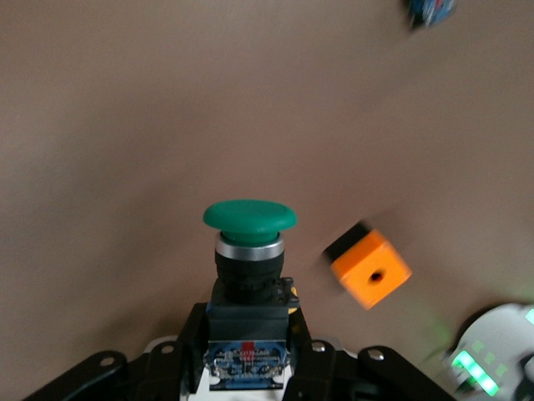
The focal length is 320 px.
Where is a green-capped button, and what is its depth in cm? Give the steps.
Location: (249, 221)
Endpoints: (204, 223), (295, 223)
Span in the image = 295 - 204 = 91 px
Real span ≈ 3.7 cm
Depth = focal length · real span / span in the image = 320 · 3.7 / 91 = 13.0 cm
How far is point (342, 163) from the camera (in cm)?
40.9
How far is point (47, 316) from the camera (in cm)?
40.6
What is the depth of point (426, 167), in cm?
44.0
